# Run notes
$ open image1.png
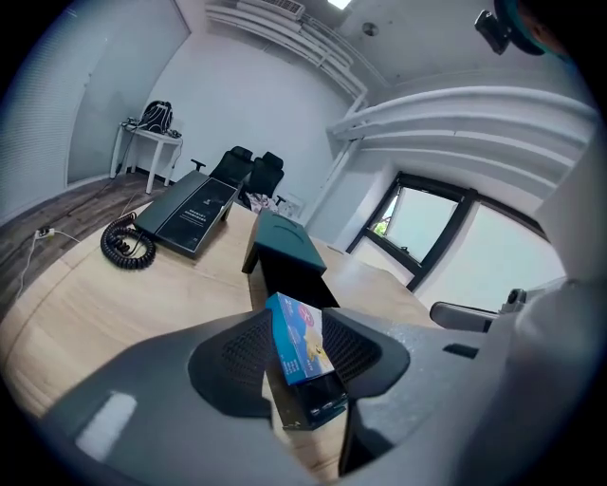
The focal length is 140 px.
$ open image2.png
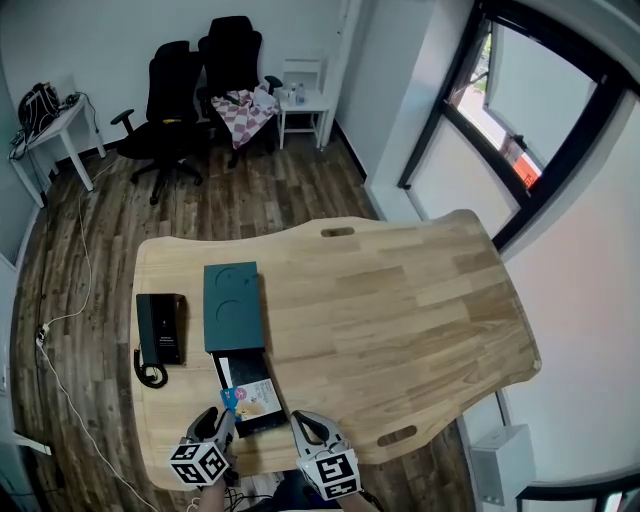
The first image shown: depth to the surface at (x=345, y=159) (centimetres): 193
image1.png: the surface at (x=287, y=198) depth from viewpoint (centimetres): 246
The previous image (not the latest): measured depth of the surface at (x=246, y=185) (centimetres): 195
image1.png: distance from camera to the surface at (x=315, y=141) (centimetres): 213
